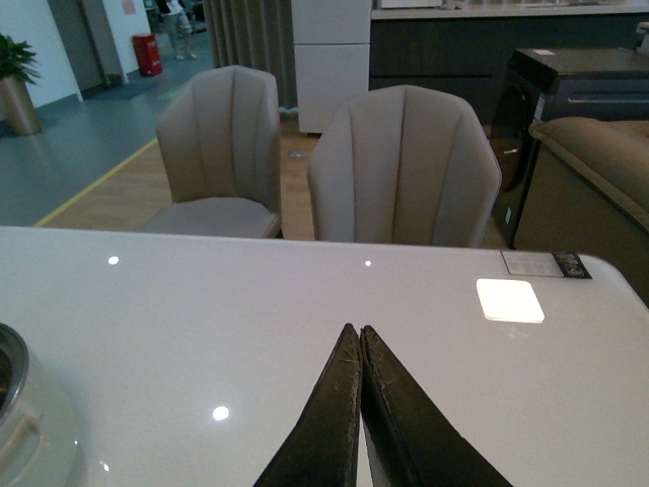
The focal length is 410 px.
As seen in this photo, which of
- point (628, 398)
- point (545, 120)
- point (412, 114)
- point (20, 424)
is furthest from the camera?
point (545, 120)

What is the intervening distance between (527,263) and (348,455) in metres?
0.769

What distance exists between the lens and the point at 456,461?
61 mm

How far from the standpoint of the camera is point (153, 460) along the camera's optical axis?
17.01 inches

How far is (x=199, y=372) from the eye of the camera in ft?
1.760

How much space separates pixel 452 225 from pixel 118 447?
82.9 cm

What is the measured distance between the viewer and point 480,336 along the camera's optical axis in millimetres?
589

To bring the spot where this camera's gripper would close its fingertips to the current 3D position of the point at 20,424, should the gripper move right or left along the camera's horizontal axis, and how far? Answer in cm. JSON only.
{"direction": "left", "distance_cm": 26.1}

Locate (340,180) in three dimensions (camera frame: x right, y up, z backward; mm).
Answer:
(38, 167, -993)

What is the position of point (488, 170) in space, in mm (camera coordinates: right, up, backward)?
(375, 177, -923)

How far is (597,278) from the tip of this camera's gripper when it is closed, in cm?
75.8

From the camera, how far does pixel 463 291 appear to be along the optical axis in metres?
0.674

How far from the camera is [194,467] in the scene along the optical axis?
426 mm

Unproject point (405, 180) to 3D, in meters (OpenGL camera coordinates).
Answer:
(0.202, 0.171, -1.015)

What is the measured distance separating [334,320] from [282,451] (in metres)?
0.569

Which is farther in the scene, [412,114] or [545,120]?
[545,120]

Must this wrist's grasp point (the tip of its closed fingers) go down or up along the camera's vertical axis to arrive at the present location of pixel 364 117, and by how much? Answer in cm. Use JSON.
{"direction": "up", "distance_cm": 34.1}

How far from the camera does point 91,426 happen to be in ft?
1.522

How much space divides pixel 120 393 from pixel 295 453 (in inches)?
21.09

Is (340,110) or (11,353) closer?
(11,353)

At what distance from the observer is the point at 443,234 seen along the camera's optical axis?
1026 mm

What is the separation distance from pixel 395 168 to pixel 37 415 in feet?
2.818

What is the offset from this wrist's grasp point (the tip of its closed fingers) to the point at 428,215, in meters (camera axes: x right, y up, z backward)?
(0.255, 0.105, -0.926)

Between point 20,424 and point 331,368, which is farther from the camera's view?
point 20,424

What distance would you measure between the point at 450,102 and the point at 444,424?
1.009 meters

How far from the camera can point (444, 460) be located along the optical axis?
0.200ft

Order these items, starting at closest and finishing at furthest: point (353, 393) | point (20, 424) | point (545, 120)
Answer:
1. point (353, 393)
2. point (20, 424)
3. point (545, 120)
